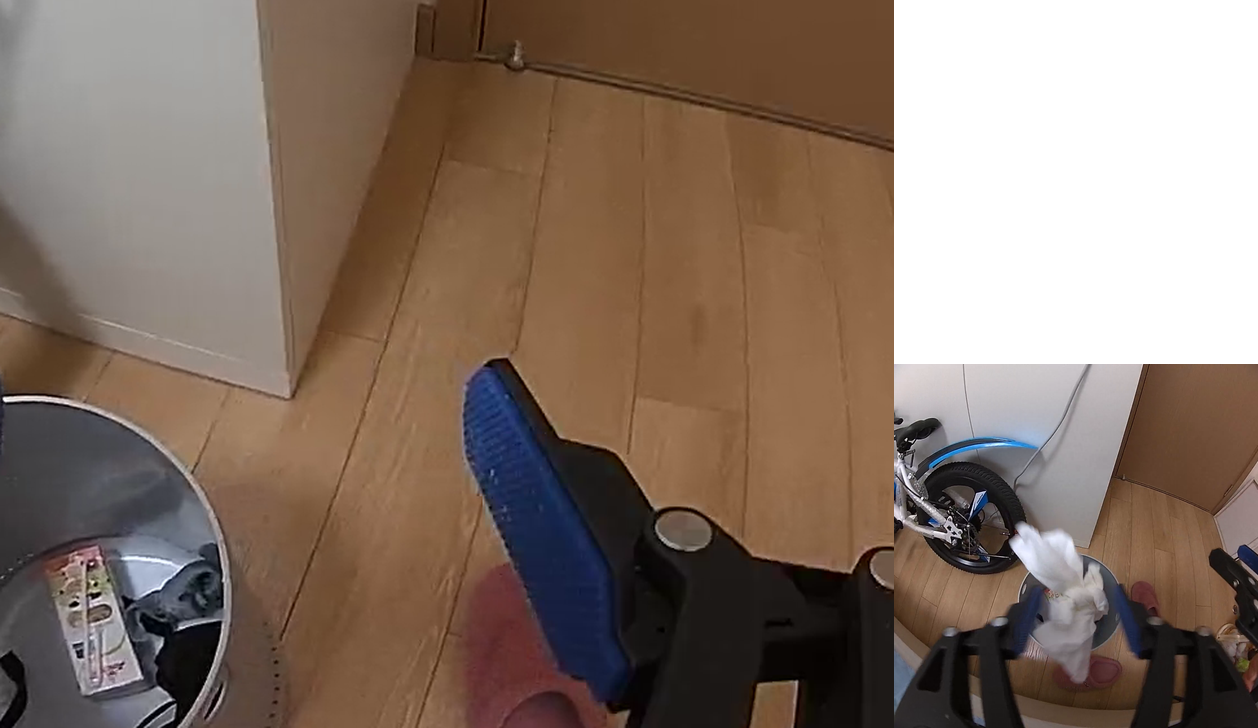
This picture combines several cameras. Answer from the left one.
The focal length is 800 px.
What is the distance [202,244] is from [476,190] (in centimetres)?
40.1

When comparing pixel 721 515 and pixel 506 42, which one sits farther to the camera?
pixel 506 42

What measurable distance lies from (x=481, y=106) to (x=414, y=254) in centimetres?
26.0

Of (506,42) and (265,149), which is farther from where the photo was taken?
(506,42)

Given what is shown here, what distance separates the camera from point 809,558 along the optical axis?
26.95 inches

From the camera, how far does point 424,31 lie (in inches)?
38.77

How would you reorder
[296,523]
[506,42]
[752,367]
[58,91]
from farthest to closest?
[506,42], [752,367], [296,523], [58,91]

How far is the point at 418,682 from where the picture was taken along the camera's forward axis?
1.975 ft

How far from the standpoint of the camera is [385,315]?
0.784 m

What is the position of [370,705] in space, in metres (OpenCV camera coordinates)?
(-0.043, 0.270, 0.588)

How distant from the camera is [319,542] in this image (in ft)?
2.152

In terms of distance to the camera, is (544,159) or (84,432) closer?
(84,432)

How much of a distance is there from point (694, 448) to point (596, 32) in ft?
1.789

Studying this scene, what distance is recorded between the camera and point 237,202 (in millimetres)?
515

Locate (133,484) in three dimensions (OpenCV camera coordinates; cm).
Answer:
(-19.3, 8.2, 47.8)

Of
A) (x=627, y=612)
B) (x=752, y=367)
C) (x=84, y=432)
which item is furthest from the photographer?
(x=752, y=367)

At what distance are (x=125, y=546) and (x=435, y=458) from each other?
0.900 ft

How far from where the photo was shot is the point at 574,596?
0.091 metres

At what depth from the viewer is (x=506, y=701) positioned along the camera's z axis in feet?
1.792

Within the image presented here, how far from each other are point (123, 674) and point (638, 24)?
908mm

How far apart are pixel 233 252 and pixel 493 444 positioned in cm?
48.0

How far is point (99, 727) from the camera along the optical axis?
517mm

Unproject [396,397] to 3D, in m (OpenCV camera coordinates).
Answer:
(-0.046, 0.031, 0.738)
